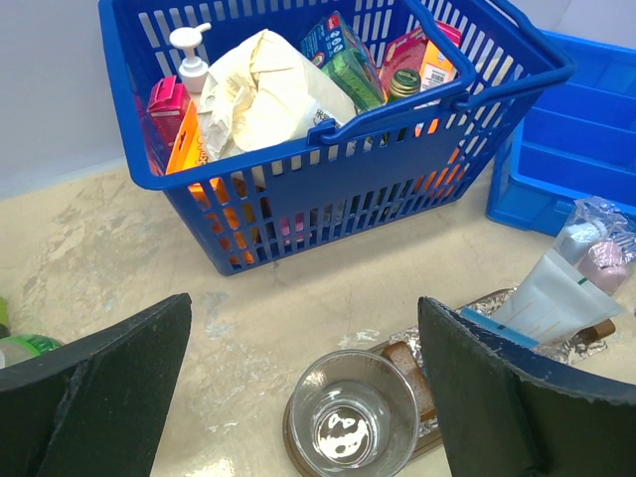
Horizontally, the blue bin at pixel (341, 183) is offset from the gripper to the right.
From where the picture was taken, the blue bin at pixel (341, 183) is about 36 cm away.
